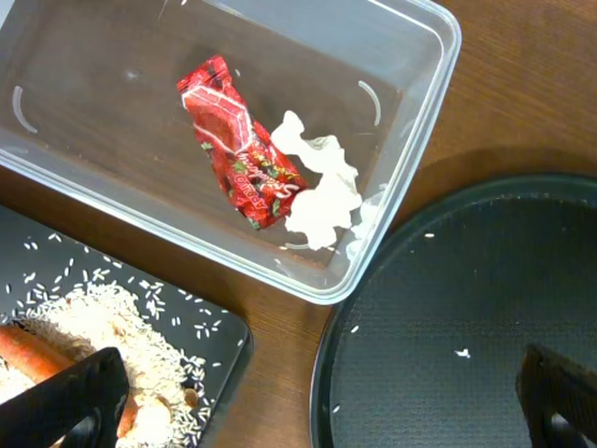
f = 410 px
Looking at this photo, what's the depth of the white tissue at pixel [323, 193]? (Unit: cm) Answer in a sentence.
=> The white tissue at pixel [323, 193] sits 29.1 centimetres from the camera.
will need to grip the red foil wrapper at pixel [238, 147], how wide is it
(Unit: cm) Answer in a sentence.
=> The width across the red foil wrapper at pixel [238, 147] works out to 4.6 centimetres.
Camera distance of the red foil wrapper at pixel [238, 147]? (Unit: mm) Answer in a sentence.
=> The red foil wrapper at pixel [238, 147] has a depth from the camera of 311 millimetres.
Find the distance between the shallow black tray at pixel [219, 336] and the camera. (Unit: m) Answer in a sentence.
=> From the lens, the shallow black tray at pixel [219, 336] is about 0.313 metres away.
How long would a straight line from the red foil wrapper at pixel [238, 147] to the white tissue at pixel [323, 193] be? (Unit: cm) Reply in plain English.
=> Straight-line distance, the red foil wrapper at pixel [238, 147] to the white tissue at pixel [323, 193]: 7.9 centimetres.
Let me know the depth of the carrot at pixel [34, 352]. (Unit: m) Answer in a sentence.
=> The carrot at pixel [34, 352] lies at roughly 0.290 metres from the camera.
